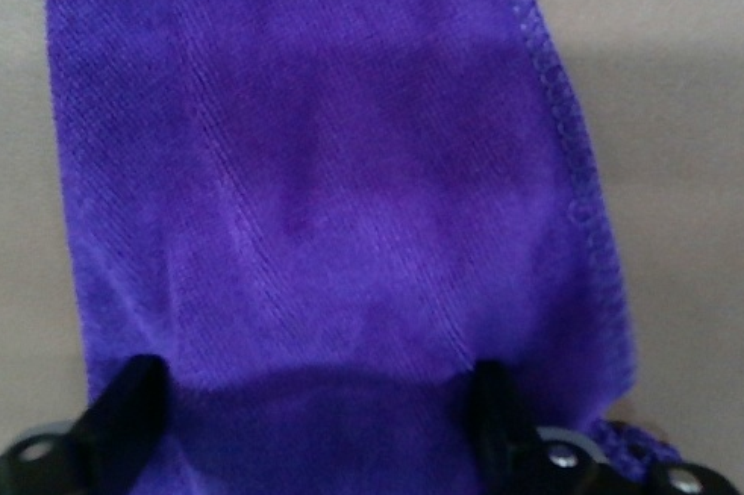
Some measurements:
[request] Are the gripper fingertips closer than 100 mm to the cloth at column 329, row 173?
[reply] yes
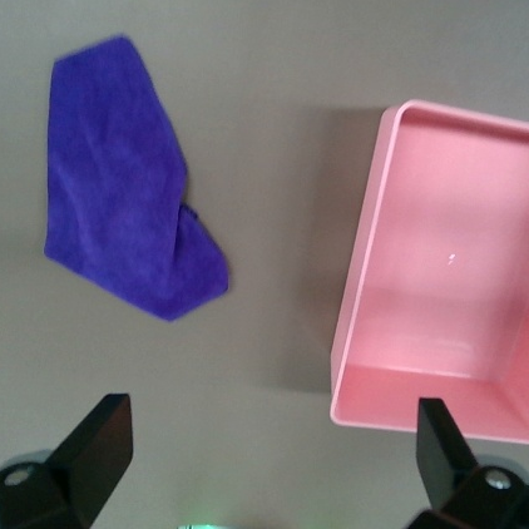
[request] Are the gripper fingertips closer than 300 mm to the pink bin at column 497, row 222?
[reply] no
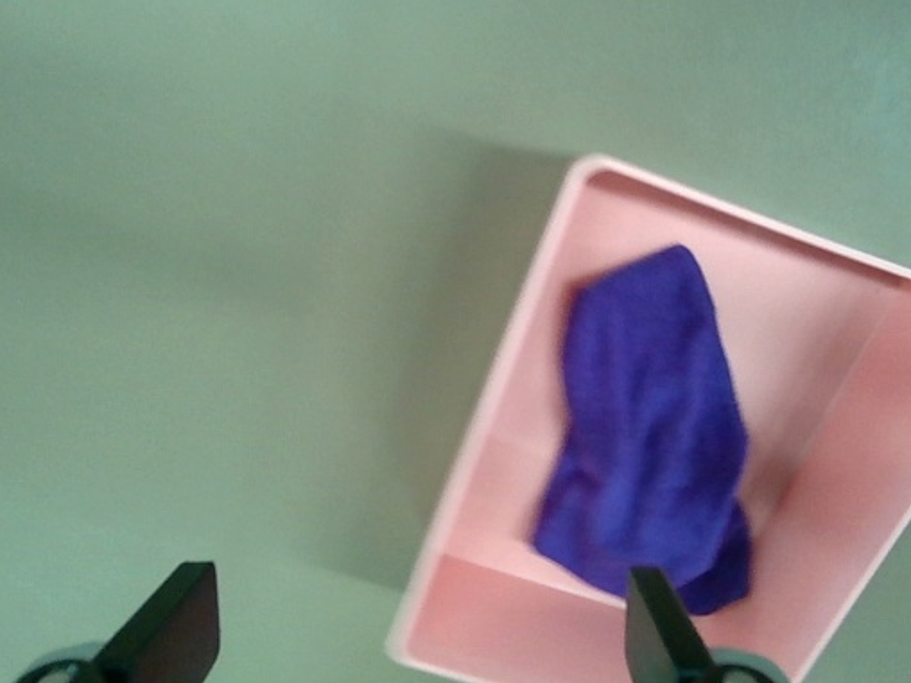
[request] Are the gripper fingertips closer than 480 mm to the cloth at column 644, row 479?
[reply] yes
